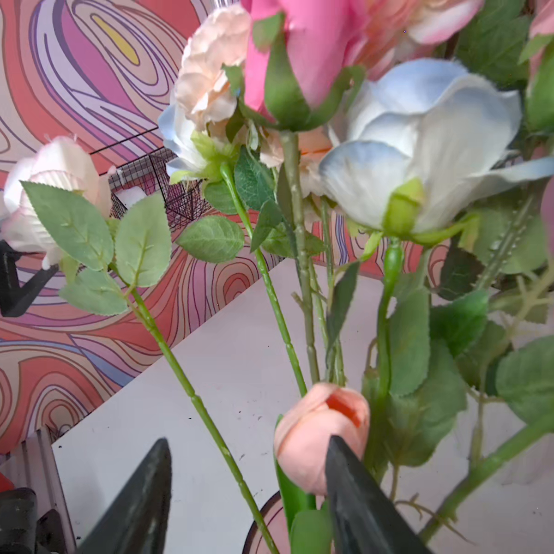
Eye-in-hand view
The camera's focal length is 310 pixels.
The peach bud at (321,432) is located 3.3 cm from the end effector's fingertips.
